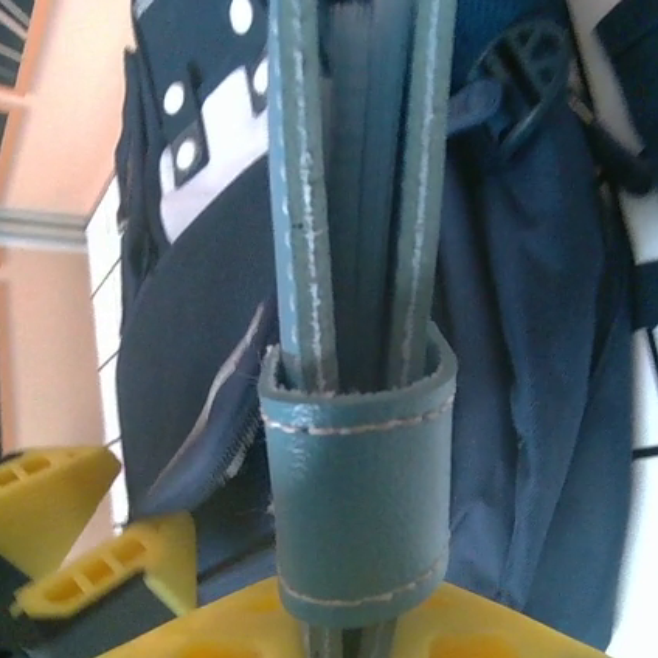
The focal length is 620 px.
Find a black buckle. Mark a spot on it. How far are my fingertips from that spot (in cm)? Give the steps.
Where the fingertips would meet: at (345, 605), depth ≈ 9.3 cm
Black buckle: at (526, 58), depth ≈ 19.1 cm
Forward = object depth − fingertip depth = 19.1 − 9.3 = 9.8 cm
Right of the fingertips ≈ 5.9 cm
Down from the fingertips ≈ -13.5 cm
Straight-line distance = √(forward² + right² + down²) = √(9.8² + 5.9² + (-13.5)²) = 17.7 cm
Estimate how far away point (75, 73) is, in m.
0.594
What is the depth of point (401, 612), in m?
0.063
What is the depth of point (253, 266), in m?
0.242
